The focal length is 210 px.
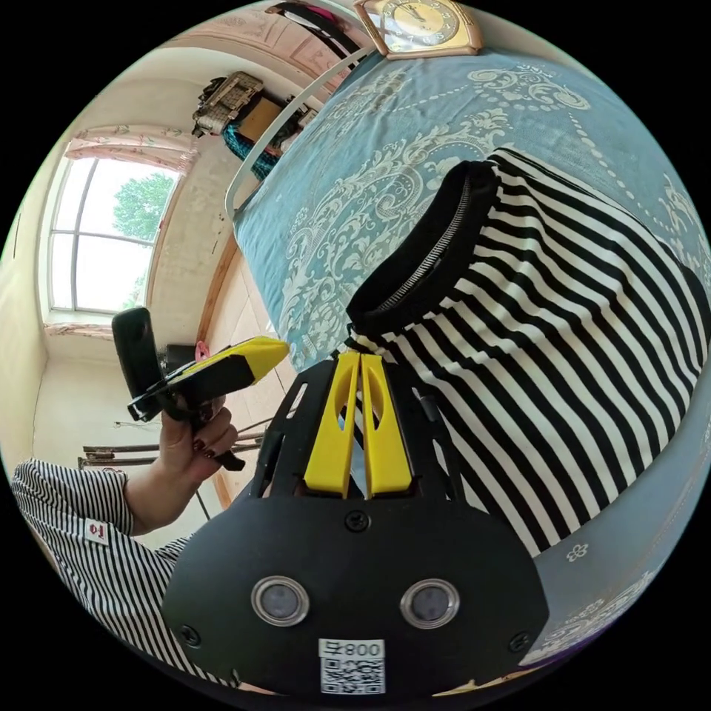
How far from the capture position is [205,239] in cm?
205.7

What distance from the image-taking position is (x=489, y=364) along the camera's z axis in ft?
0.479

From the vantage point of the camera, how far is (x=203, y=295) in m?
2.641

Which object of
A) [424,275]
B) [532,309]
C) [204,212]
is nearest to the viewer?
[532,309]

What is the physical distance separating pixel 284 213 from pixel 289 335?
31.3 cm

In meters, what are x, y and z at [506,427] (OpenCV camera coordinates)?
(0.118, 0.053, 0.137)

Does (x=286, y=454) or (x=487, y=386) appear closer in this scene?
(x=286, y=454)

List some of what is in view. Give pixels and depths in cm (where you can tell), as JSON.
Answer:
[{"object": "blue bedspread", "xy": [385, 185], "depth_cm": 23.1}, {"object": "folded striped sleeveless shirt", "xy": [563, 326]}]

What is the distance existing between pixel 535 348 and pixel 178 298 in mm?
3785

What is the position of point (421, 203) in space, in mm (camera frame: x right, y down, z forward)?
(74, -189, 200)

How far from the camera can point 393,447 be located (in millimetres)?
70

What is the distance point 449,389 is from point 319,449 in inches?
5.18

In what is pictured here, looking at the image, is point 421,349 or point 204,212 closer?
point 421,349

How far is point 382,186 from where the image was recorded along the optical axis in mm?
234

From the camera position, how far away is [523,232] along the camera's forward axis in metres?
0.119

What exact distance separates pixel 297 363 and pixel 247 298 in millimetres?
1984

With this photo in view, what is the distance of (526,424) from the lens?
0.127 metres

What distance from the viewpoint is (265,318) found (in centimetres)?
157.5
